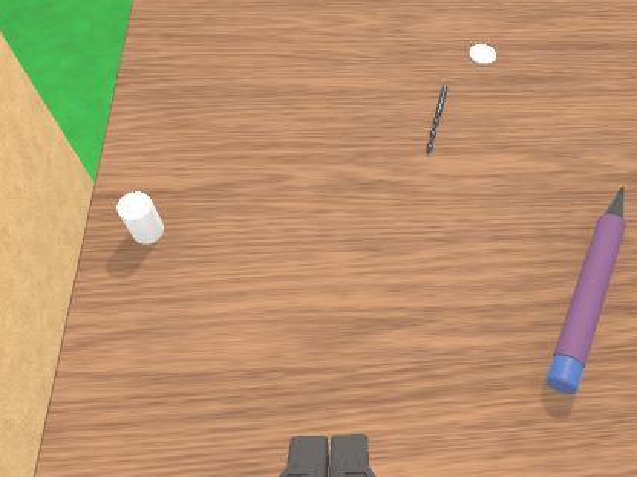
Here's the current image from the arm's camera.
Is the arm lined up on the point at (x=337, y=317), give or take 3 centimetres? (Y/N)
N
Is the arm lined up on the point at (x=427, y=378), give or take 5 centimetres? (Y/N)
N
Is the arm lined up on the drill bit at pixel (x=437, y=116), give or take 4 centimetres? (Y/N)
N
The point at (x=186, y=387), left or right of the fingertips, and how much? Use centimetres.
left 8 centimetres
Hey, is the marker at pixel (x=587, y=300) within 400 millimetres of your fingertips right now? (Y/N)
Y
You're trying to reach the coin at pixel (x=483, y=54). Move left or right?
right
